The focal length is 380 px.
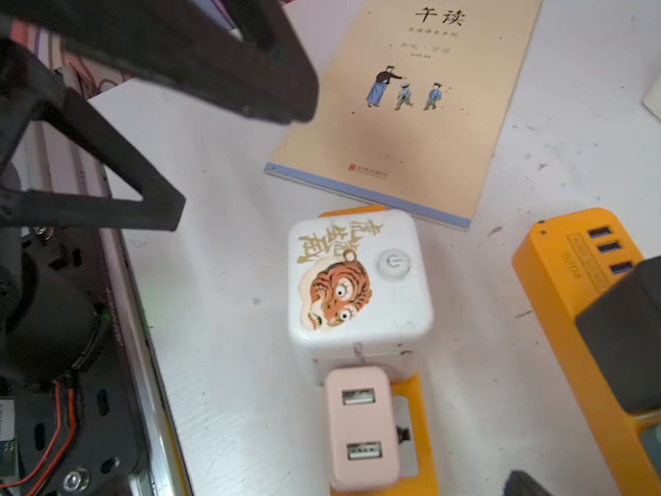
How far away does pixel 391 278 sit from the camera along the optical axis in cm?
15.0

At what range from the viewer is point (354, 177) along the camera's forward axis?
292 millimetres

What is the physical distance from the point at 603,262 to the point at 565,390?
2.66 inches

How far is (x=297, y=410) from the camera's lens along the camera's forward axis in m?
0.211

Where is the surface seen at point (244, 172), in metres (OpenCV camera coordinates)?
(-0.070, -0.055, 0.308)

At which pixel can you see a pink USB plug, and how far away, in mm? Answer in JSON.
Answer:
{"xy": [363, 430], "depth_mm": 136}

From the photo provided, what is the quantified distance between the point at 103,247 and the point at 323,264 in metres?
0.206

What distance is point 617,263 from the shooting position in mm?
208

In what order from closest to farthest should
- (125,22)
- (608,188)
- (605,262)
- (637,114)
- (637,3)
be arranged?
(125,22)
(605,262)
(608,188)
(637,114)
(637,3)

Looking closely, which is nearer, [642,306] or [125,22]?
[125,22]

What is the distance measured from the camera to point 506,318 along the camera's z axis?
22.7 cm

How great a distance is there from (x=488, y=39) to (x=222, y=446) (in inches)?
14.64

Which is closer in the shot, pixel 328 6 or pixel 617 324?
pixel 617 324

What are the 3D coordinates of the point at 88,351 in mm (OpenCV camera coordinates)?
(-152, 61, 229)

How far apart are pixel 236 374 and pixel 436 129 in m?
0.227

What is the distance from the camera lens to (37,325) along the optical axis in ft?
0.659

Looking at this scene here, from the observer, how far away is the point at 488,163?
28.7cm

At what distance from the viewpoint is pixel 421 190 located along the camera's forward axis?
0.280m
